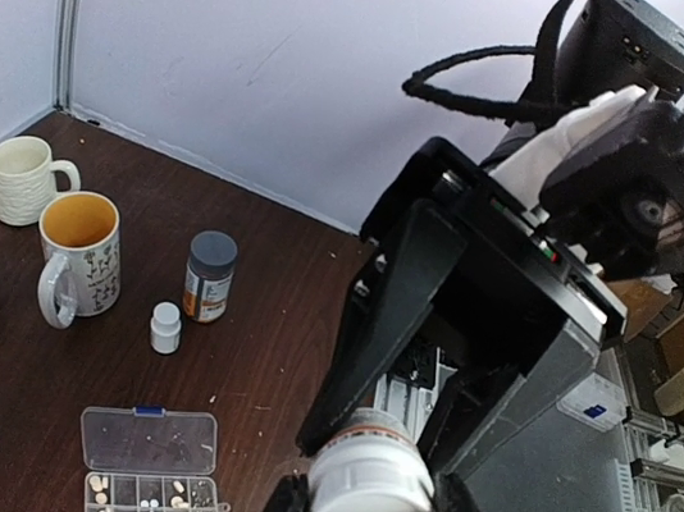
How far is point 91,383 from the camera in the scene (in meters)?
0.396

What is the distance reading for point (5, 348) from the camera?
37.3 cm

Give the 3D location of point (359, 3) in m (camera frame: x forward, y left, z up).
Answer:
(0.547, -0.021, 0.363)

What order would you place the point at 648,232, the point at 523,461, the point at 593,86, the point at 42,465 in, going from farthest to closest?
1. the point at 523,461
2. the point at 42,465
3. the point at 593,86
4. the point at 648,232

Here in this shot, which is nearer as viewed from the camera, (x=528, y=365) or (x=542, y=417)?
(x=528, y=365)

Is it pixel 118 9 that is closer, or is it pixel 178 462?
pixel 178 462

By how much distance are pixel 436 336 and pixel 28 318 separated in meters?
0.471

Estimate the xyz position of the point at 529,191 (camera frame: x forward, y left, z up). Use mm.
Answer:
(132, -62, 22)

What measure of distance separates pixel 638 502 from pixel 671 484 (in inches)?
4.81

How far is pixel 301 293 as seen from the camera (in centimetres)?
59.7

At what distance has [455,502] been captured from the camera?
0.246ft

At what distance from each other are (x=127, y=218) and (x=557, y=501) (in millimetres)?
736

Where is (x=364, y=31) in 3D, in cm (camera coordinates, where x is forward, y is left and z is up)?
(57.2, -2.9, 32.8)

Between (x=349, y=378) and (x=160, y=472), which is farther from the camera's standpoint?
(x=160, y=472)

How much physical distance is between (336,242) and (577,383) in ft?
1.943

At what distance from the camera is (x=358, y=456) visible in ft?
0.294

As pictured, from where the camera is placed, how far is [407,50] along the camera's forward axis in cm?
57.7

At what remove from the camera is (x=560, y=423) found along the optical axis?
59.5cm

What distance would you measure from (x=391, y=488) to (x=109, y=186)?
656mm

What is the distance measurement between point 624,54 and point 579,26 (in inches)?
0.98

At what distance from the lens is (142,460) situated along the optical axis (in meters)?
0.349

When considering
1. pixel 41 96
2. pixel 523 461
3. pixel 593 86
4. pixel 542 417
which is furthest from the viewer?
pixel 41 96

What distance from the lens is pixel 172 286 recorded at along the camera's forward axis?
52.4cm
